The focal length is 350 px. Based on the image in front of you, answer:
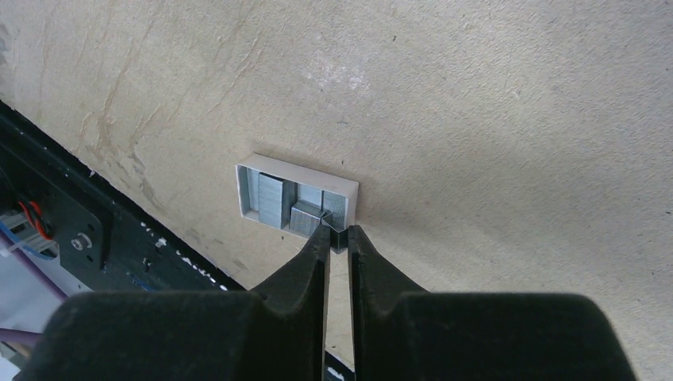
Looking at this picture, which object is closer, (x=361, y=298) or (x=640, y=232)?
(x=361, y=298)

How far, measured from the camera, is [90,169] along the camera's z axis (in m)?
0.232

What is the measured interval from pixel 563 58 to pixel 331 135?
83mm

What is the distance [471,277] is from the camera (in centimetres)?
15.0

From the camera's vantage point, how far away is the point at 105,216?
0.235 meters

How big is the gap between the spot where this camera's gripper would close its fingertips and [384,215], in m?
0.021

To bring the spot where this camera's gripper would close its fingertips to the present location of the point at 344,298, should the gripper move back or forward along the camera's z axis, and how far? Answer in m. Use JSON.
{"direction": "forward", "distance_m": 0.040}

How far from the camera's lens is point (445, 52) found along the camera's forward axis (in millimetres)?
112

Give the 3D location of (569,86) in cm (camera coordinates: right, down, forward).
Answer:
(6.8, -3.3, 10.3)

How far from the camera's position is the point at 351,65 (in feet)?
0.413

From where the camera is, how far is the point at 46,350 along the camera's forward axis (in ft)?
0.101

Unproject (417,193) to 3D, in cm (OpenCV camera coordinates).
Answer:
(3.0, -0.1, 14.1)

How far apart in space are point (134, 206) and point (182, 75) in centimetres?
11.7

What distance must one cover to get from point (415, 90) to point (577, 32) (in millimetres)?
49

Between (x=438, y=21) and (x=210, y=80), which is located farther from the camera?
(x=210, y=80)

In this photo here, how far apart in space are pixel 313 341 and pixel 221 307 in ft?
0.138

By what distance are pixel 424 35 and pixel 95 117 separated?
191mm

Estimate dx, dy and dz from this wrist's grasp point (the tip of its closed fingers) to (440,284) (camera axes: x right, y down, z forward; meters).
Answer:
(0.047, 0.026, 0.009)

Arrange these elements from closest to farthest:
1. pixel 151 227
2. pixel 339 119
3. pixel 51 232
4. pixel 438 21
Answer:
pixel 438 21, pixel 339 119, pixel 151 227, pixel 51 232

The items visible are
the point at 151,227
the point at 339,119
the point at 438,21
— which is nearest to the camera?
the point at 438,21

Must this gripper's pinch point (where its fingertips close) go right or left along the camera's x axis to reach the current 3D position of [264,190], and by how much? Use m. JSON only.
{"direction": "left", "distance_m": 0.034}

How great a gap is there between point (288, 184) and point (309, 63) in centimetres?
5.2

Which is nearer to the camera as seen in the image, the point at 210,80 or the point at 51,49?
the point at 210,80

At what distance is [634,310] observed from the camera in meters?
0.129

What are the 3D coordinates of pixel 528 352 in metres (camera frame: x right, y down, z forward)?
(0.017, 0.014, 0.031)

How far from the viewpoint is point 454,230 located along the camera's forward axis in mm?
142

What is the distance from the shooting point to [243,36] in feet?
0.449
